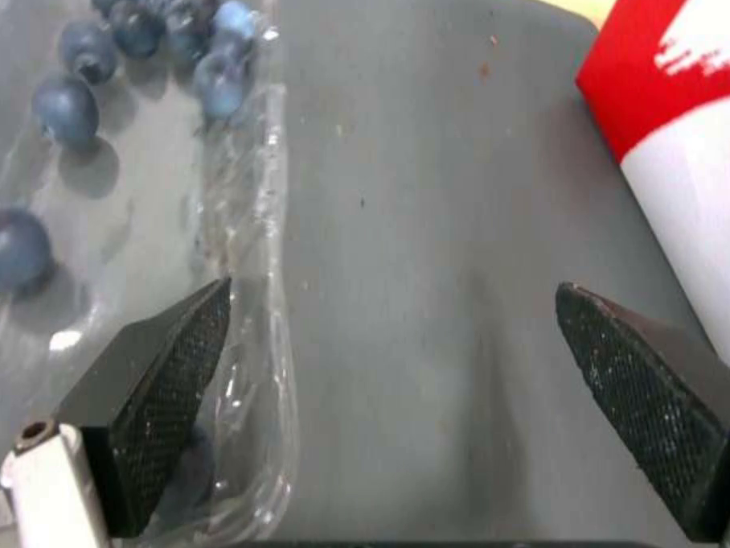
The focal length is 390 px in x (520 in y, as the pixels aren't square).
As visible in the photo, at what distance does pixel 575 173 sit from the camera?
20.8 centimetres

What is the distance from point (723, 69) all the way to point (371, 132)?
146 millimetres

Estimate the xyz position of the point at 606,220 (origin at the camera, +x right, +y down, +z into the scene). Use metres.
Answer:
(0.121, -0.020, 0.197)

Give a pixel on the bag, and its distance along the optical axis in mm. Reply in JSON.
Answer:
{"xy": [680, 104], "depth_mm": 180}

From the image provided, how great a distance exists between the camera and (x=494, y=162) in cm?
19.5

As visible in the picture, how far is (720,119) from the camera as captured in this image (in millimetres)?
159

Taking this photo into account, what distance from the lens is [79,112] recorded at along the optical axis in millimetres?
148

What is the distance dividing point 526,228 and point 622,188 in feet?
0.253

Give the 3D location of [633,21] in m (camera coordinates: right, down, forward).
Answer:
(0.146, -0.104, 0.214)

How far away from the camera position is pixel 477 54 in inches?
9.38

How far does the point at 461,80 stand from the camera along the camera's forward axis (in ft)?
0.728

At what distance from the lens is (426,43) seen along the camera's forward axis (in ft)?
0.758

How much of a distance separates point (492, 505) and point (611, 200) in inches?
5.94

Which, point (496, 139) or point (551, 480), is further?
point (496, 139)

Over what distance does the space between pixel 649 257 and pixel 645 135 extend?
4.7 centimetres

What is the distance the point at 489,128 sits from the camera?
207 mm

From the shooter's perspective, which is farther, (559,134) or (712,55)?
(559,134)

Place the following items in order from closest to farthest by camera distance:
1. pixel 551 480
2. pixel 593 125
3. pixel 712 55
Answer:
pixel 551 480, pixel 712 55, pixel 593 125
